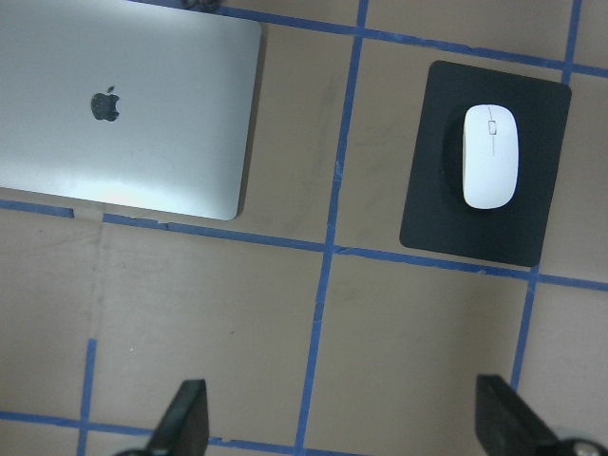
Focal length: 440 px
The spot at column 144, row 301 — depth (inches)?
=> 19.5 inches
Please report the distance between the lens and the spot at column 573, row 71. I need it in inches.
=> 19.3 inches
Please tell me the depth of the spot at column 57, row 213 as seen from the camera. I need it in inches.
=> 19.0 inches
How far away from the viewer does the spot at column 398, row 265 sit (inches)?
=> 19.7 inches
